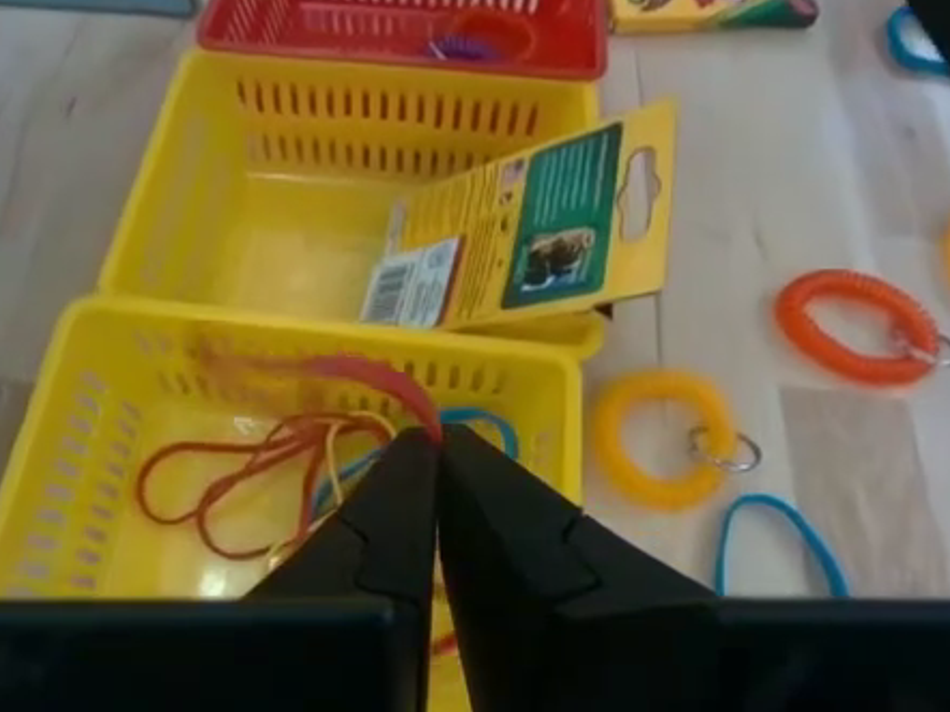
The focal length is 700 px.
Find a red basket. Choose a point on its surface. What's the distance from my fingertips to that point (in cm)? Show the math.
Where the fingertips would meet: pixel (441, 457), depth ≈ 11.0 cm
Red basket: pixel (379, 3), depth ≈ 34.7 cm
Ahead = object depth - fingertip depth = 34.7 - 11.0 = 23.7 cm
Right of the fingertips ≈ -0.9 cm
Down from the fingertips ≈ -18.6 cm
Total distance = √(ahead² + right² + down²) = √(23.7² + (-0.9)² + (-18.6)²) = 30.1 cm
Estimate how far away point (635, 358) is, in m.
0.263
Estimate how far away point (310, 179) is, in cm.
29.9
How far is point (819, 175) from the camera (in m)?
0.300
